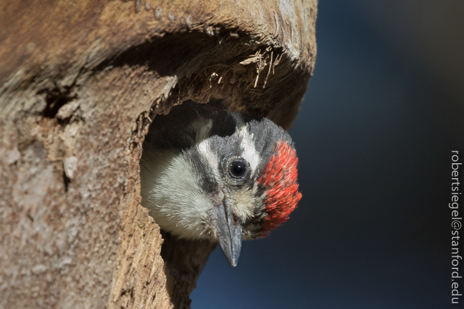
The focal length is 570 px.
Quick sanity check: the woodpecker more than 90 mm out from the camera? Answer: yes
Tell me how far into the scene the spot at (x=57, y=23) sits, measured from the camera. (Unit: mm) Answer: around 91 mm
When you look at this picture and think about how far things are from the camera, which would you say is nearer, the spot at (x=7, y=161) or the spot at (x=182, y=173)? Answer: the spot at (x=7, y=161)
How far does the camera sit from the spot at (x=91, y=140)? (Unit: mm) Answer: around 95 mm
